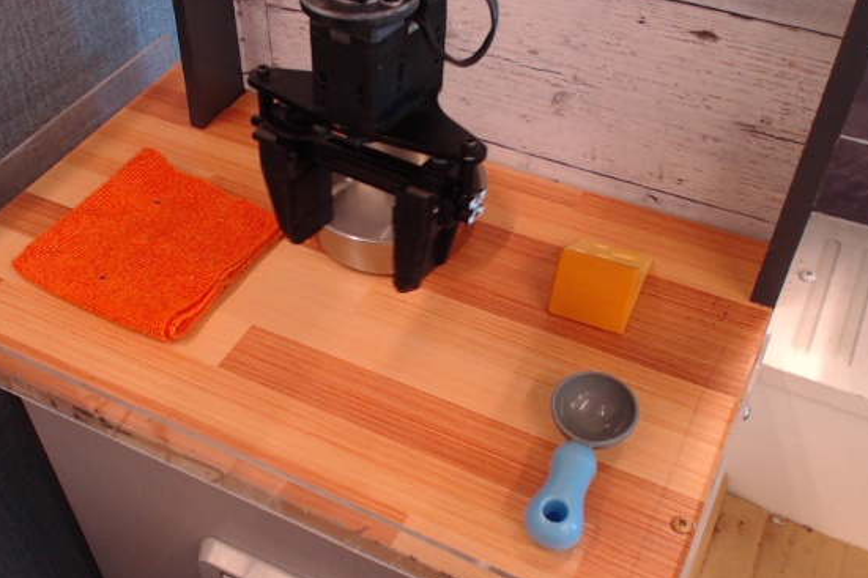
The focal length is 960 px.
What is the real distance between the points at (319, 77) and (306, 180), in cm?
5.6
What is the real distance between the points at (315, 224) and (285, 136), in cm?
4.7
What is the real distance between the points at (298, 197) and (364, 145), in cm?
3.8
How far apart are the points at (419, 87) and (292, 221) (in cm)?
7.8
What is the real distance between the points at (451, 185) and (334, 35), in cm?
6.6
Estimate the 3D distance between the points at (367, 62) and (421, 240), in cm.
6.6
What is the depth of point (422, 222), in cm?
33.9
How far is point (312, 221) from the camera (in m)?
0.396
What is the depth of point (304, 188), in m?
0.381
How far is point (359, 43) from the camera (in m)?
0.314
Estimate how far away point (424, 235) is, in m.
0.342
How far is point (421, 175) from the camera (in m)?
0.338
